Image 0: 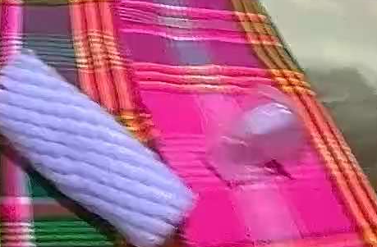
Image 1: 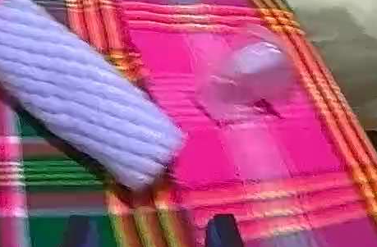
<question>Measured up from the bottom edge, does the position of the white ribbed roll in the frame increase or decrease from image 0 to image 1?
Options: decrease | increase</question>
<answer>increase</answer>
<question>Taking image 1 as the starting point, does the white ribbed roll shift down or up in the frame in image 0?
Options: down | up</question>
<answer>down</answer>
